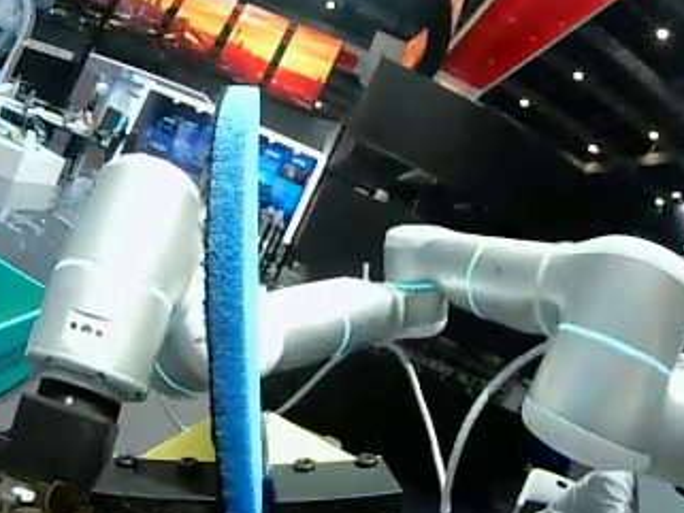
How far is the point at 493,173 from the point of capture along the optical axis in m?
2.408

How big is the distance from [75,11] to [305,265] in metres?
5.692

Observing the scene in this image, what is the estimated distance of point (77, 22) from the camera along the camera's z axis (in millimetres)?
5061

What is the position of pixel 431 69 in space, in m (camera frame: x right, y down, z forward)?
(1.201, -2.353, 5.332)

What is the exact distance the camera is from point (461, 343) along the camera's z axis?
260.4cm

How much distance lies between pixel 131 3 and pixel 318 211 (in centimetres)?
524.2

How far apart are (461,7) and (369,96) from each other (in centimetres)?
331.1

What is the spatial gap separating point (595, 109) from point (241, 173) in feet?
20.863

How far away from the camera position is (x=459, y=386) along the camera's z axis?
246.6 centimetres

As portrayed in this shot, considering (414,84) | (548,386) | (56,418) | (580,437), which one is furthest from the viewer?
(414,84)

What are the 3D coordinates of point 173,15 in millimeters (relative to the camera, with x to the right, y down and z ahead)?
(-2293, -3483, 5485)

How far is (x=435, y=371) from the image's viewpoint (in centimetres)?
245.3

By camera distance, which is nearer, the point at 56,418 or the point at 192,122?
the point at 56,418

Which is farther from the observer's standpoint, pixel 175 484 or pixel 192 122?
pixel 192 122

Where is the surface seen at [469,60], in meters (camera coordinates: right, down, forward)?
(1.642, -2.367, 5.039)

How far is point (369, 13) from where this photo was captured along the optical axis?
5631mm

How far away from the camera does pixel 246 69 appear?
579.9 centimetres

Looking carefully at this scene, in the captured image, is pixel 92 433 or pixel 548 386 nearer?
pixel 92 433

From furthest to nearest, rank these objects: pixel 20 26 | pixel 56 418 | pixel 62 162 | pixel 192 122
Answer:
pixel 192 122
pixel 62 162
pixel 20 26
pixel 56 418

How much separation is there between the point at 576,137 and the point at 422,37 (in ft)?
8.625

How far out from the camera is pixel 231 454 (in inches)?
2.68

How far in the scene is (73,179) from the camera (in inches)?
196.93

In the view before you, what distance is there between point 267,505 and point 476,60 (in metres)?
5.720
